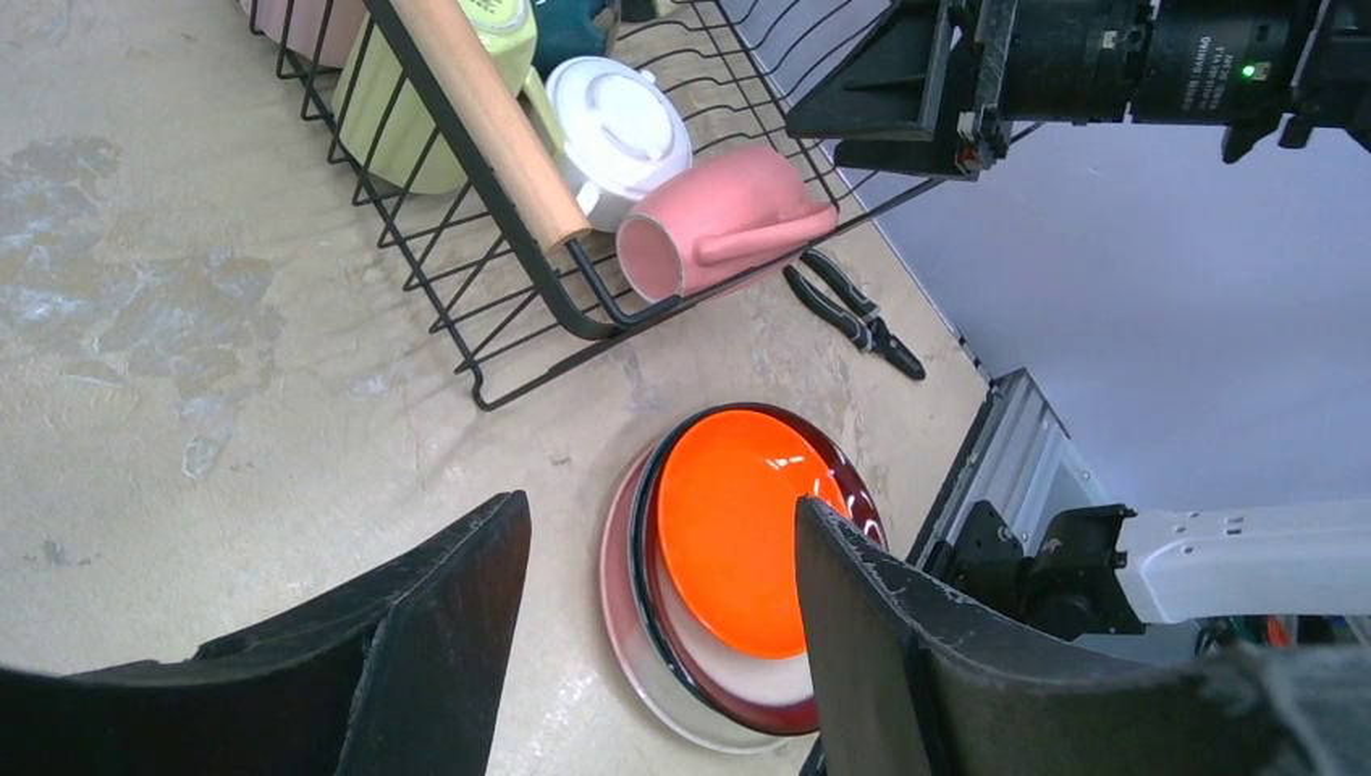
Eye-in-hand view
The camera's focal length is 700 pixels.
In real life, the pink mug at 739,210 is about 4.8 in long.
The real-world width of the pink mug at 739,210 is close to 2.7 in.
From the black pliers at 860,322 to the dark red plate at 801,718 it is 13.6 in.
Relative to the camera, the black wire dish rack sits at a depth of 17.1 in.
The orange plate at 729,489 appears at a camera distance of 17.1 in.
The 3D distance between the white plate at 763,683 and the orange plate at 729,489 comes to 4.5 in.
